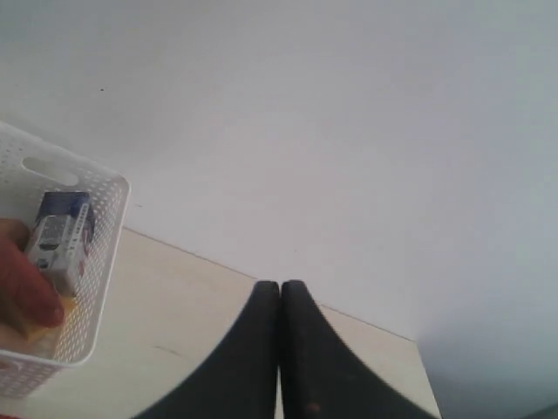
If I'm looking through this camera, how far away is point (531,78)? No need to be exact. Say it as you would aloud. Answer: seventeen inches
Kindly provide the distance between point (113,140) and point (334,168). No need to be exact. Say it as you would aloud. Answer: ten inches
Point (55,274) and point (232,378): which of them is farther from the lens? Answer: point (55,274)
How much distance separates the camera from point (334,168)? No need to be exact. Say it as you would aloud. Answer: twenty inches
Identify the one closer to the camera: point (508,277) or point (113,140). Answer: point (113,140)
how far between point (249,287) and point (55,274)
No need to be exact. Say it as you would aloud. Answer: eleven inches
